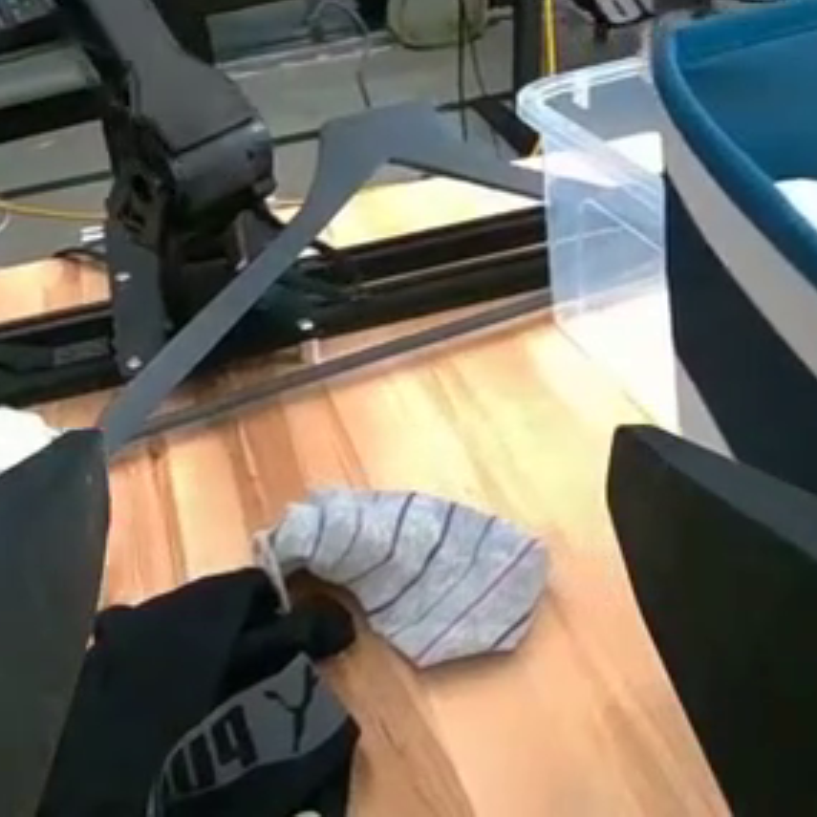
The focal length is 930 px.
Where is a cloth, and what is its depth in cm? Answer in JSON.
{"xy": [445, 571], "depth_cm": 40.0}
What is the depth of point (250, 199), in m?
0.554
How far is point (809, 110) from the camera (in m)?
0.268
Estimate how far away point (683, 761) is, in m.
0.337
